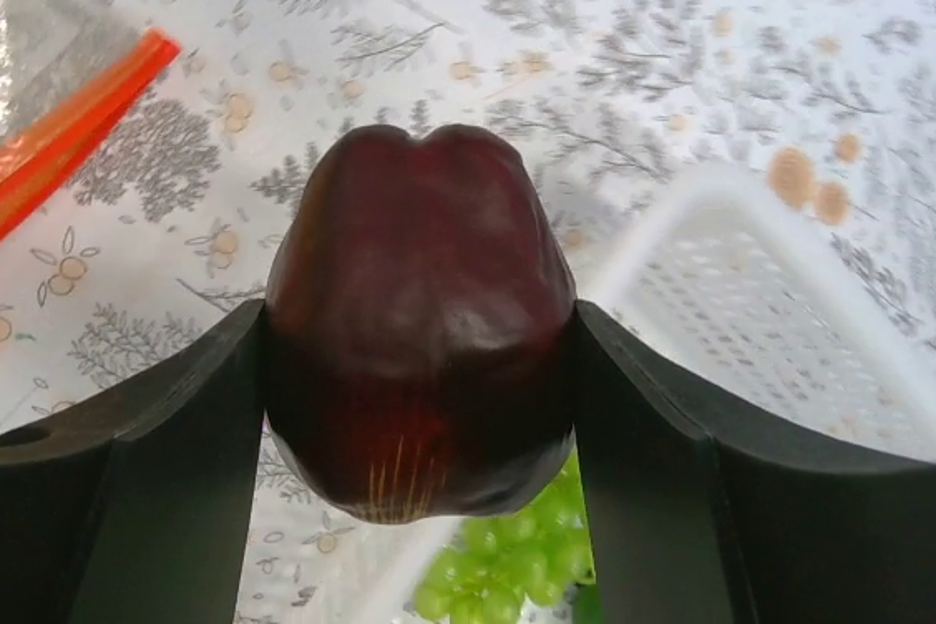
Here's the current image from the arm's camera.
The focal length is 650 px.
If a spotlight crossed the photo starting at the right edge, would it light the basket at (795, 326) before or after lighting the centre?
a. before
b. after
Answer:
a. before
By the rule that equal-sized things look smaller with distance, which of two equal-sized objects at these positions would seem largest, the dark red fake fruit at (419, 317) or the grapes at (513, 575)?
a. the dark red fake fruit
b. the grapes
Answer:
a. the dark red fake fruit
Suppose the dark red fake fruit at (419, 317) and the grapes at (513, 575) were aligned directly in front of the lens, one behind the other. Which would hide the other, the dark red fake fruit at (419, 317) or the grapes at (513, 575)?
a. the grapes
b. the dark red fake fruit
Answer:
b. the dark red fake fruit
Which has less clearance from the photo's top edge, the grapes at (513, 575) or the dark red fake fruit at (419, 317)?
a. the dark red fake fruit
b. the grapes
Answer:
a. the dark red fake fruit
